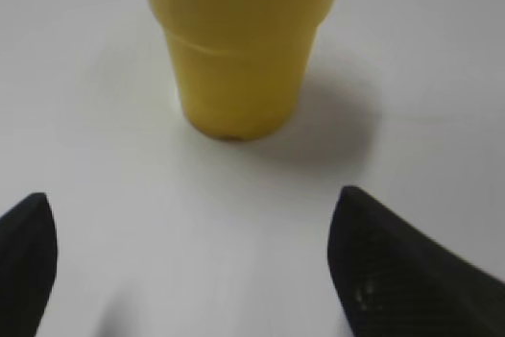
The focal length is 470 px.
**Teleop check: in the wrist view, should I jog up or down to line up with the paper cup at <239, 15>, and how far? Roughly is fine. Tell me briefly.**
I'd say 50 mm up.

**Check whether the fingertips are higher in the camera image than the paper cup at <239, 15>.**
No.

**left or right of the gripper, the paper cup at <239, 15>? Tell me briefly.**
For the paper cup at <239, 15>, it's right.

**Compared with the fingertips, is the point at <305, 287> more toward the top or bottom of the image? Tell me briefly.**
The point at <305, 287> is closer to the bottom edge than the fingertips.

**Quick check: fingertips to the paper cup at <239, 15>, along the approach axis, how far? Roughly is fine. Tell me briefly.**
24 mm forward.

